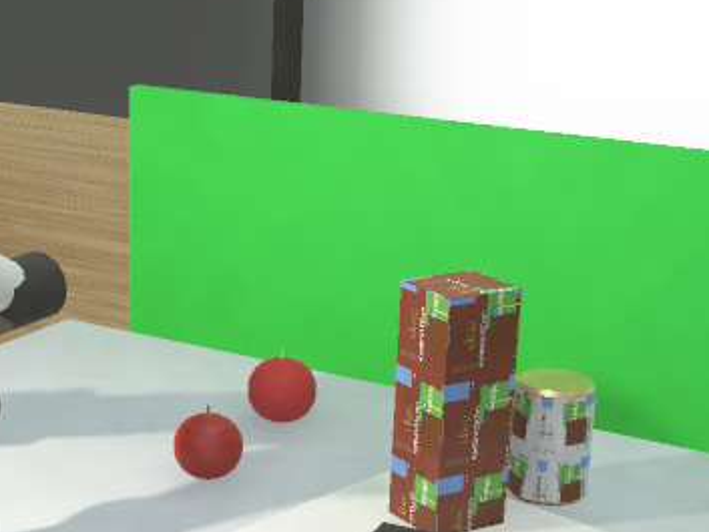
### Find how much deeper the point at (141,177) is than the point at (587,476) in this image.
0.58m.

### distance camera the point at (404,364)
1.46m.

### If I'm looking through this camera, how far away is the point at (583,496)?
1.56m.

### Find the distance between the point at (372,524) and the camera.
1.48m.

